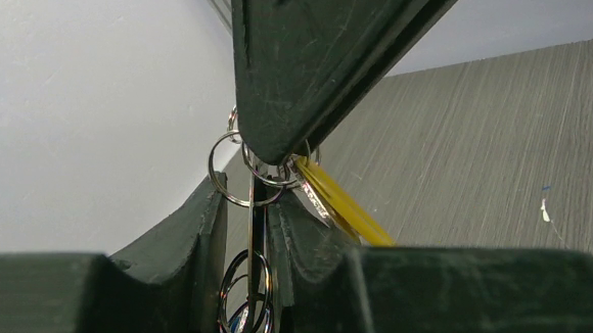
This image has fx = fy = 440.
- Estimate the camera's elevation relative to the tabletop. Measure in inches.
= 14.5
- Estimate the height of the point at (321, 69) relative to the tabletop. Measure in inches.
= 13.2
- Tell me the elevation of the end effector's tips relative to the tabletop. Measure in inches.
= 11.7
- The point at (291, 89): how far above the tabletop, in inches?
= 13.1
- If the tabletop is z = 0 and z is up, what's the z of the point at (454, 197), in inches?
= 0.0
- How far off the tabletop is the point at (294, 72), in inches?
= 13.2
